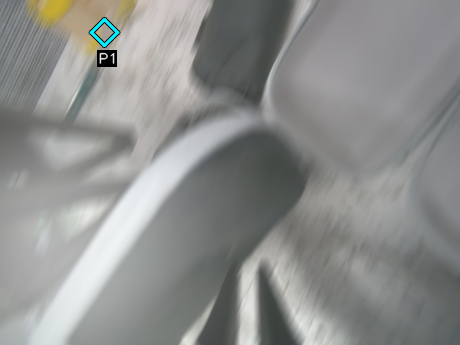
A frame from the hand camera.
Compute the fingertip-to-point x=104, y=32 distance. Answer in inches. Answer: about 14.4 inches
